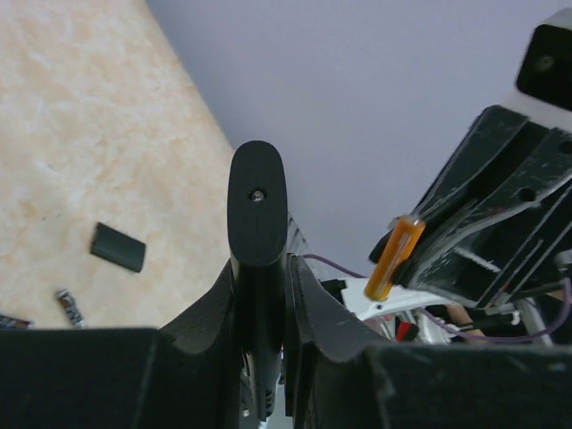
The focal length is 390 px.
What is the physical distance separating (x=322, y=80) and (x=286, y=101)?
0.254ft

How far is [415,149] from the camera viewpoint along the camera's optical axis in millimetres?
726

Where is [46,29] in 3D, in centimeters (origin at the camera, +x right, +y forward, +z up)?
(-28.5, 44.3, 22.0)

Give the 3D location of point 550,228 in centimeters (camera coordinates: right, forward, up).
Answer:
(14.3, 21.4, -0.8)

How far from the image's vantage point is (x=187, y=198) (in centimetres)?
56.9

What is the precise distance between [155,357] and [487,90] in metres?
0.74

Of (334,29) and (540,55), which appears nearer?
(540,55)

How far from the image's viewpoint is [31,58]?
411 millimetres

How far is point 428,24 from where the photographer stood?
2.057 ft

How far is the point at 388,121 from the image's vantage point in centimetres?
71.3

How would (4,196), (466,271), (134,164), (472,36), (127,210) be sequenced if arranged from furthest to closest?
(472,36), (134,164), (127,210), (4,196), (466,271)

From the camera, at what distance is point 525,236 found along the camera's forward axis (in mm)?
204

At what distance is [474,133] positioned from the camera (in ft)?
0.71

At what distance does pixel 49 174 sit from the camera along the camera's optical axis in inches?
15.01

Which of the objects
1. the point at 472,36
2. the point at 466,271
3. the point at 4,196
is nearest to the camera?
the point at 466,271

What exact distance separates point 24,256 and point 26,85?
0.19 metres

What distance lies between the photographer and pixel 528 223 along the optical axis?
8.03 inches

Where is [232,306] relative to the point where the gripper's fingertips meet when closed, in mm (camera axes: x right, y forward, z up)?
(-8, -45, -6)

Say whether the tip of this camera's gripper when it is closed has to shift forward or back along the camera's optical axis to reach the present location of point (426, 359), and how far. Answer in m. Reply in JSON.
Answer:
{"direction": "back", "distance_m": 0.110}

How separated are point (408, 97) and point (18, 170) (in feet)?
1.96

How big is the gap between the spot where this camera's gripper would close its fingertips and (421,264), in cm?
7.0

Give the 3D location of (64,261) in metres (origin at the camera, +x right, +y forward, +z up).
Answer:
(-0.216, 0.366, -0.046)

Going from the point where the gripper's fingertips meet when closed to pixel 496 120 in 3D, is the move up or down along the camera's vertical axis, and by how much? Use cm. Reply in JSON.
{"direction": "up", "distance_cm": 7.1}

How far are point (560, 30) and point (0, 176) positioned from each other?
42.8cm

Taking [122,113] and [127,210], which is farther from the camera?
[122,113]

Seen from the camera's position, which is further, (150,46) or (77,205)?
(150,46)

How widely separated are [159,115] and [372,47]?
1.225ft
